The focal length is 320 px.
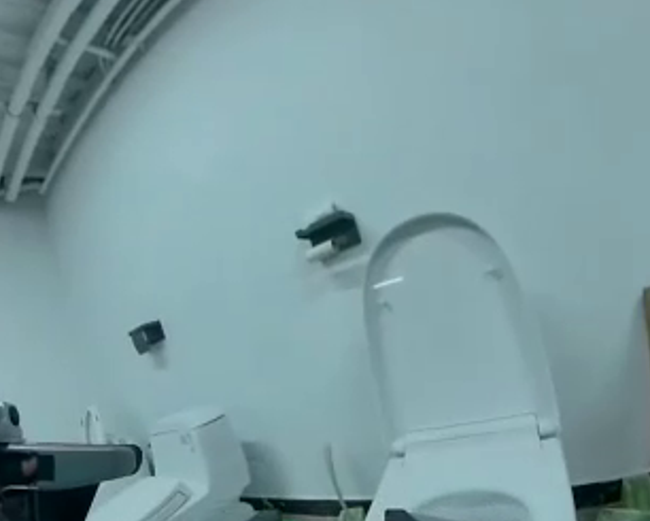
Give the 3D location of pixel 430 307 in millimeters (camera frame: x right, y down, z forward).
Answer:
(241, 100, 714)

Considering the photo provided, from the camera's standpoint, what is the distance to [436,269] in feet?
2.381

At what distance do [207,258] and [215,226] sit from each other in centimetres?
13.9

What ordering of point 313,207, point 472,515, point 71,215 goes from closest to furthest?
point 472,515, point 313,207, point 71,215

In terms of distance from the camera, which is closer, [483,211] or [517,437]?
[517,437]

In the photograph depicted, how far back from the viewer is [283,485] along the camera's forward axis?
1.164m

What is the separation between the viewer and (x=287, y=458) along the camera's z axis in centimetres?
115.5

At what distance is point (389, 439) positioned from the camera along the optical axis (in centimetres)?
66.6

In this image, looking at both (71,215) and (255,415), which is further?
(71,215)

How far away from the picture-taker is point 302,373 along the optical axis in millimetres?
1119

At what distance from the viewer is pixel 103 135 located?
173.8cm

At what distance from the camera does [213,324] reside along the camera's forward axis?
132.4 cm

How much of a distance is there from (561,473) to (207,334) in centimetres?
133.8

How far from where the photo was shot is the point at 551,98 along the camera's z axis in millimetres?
778

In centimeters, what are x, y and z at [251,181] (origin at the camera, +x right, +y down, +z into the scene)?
(-26.9, -29.8, 122.0)

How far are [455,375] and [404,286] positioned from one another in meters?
0.239

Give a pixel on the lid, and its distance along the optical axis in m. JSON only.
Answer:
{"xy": [451, 334], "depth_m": 0.676}

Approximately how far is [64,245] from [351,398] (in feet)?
7.547
